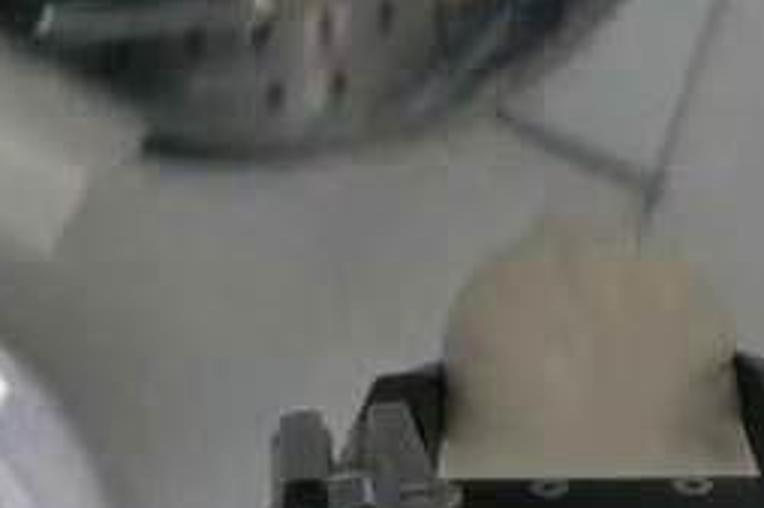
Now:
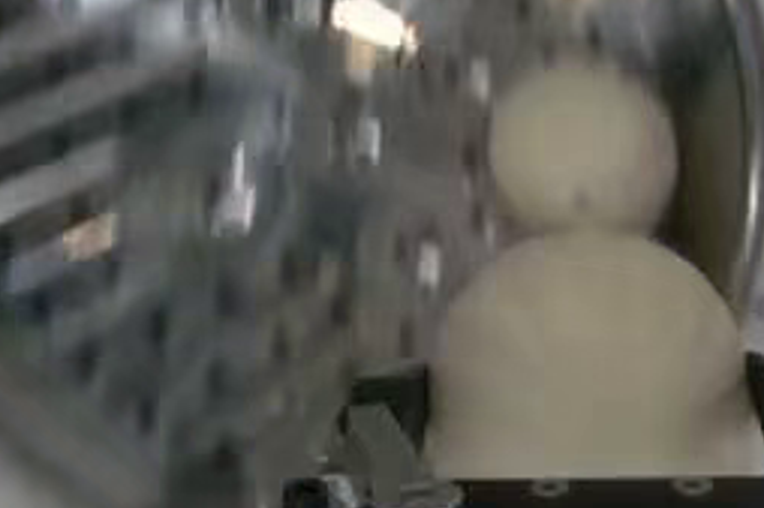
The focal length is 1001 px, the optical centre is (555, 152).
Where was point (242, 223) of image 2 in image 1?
out of view
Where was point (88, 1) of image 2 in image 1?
out of view
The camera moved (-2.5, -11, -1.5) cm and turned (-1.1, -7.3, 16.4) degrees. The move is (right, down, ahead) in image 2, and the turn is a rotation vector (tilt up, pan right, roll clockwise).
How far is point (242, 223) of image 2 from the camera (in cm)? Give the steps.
In image 1: out of view, so can't triangulate
Estimated depth ~ 35.0 cm
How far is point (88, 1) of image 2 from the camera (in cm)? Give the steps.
In image 1: out of view, so can't triangulate
Estimated depth ~ 34.0 cm
